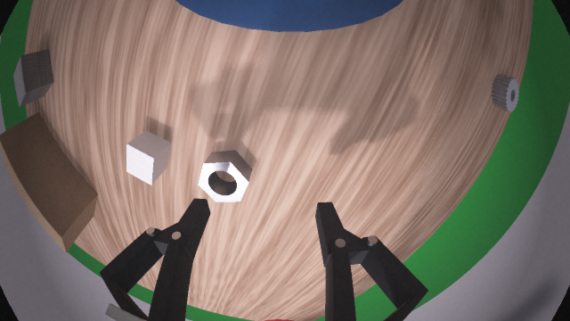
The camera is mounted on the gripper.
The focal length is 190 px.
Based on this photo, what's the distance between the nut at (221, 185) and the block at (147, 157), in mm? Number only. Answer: 58
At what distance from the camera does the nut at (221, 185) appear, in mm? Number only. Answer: 137
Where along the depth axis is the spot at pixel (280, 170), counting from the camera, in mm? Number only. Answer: 139
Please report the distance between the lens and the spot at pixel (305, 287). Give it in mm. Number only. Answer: 236
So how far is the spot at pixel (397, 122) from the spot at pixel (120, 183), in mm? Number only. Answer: 255
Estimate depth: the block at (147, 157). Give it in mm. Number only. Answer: 105
